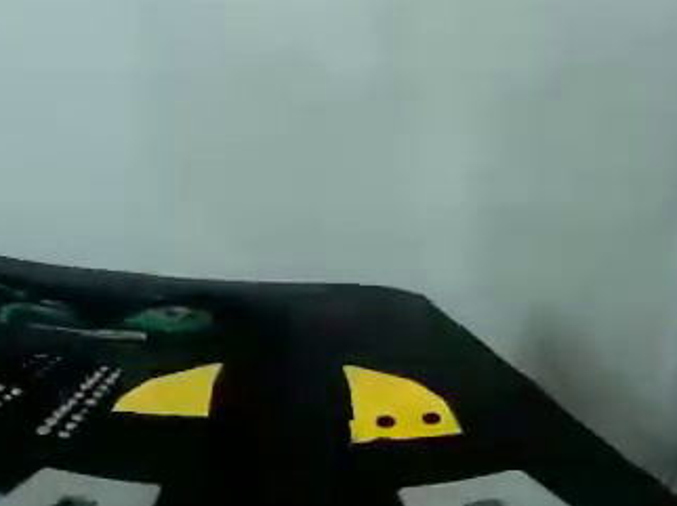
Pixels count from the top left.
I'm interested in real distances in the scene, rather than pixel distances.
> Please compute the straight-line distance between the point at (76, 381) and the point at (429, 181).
52 cm
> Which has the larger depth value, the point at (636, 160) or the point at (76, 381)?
the point at (636, 160)
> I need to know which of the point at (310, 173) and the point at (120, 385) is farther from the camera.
the point at (310, 173)
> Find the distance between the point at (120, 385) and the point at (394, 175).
48 cm
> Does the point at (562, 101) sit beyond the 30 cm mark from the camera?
yes
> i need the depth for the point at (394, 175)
60 cm
